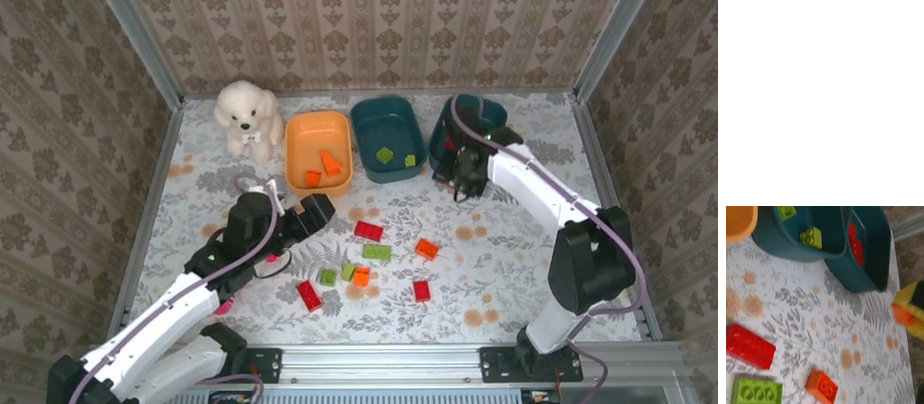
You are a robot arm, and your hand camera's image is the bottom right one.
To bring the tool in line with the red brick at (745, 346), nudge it left.
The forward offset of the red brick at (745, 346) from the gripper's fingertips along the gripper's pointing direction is 15.1 cm.
